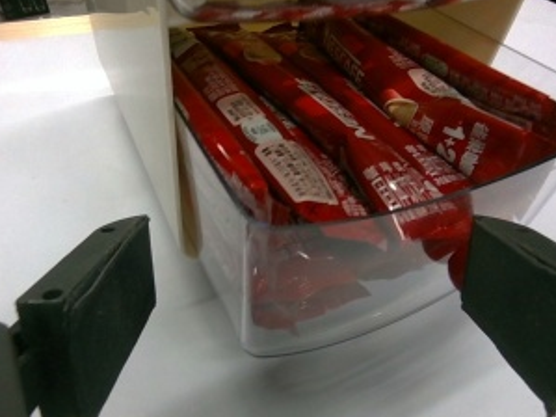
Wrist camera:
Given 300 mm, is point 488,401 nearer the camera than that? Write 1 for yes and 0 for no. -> 1
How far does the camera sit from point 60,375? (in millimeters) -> 65 mm
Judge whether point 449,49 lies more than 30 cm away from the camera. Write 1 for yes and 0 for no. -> 0
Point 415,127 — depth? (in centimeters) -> 13.9 cm
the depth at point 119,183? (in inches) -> 7.7 in
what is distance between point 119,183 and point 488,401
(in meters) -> 0.178 m
